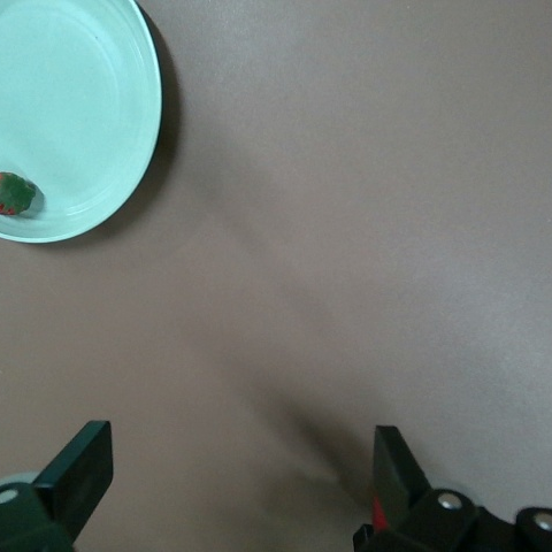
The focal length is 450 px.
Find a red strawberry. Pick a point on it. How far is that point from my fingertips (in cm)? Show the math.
Where the fingertips would meet: at (243, 449), depth ≈ 16.4 cm
Red strawberry: at (8, 194), depth ≈ 30.6 cm
Ahead = object depth − fingertip depth = 30.6 − 16.4 = 14.2 cm
Right of the fingertips ≈ -17.2 cm
Down from the fingertips ≈ -12.2 cm
Straight-line distance = √(ahead² + right² + down²) = √(14.2² + (-17.2)² + (-12.2)²) = 25.4 cm
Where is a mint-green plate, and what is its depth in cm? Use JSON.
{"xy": [39, 91], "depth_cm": 31.4}
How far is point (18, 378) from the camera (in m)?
0.367
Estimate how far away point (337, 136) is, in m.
0.298
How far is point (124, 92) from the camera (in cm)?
30.6
